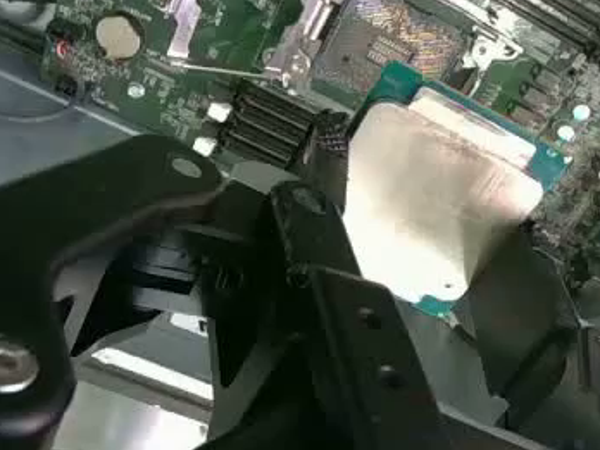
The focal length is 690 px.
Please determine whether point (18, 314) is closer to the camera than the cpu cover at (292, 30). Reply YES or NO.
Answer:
YES
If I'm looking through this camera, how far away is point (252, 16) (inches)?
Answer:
12.4 inches
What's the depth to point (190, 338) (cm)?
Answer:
26.1 centimetres
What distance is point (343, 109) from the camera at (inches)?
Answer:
13.0 inches
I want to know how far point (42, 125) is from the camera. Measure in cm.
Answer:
32.3 centimetres
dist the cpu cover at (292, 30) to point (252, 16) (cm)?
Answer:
2.1 centimetres
